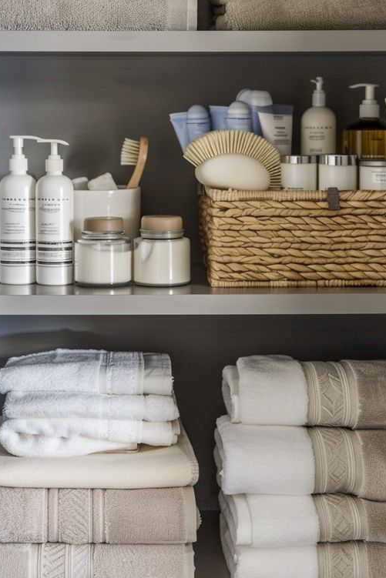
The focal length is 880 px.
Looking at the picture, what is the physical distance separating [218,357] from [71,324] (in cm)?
26

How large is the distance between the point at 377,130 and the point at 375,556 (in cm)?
64

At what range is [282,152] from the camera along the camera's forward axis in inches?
54.8

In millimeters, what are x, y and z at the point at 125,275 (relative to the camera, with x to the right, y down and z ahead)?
(-100, -20, 1320)

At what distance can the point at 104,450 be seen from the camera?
1.31 meters

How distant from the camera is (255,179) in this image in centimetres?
129

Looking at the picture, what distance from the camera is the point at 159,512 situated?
4.18 ft

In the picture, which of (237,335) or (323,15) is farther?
(237,335)

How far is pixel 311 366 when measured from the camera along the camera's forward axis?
137cm

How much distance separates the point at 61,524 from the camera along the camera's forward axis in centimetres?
127

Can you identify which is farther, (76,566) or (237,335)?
(237,335)

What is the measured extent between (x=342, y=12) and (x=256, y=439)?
0.64 m

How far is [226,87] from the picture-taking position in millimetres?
1506

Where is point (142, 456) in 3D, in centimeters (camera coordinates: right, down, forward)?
(-7, 25, 131)

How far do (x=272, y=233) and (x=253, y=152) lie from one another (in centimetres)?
13

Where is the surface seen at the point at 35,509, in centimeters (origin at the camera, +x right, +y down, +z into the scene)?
(-22, 31, 127)

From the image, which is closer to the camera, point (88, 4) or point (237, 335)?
point (88, 4)

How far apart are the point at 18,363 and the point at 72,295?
225mm

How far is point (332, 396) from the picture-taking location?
1.34 meters

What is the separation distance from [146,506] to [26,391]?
0.82 feet

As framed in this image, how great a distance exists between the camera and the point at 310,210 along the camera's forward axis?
128 centimetres
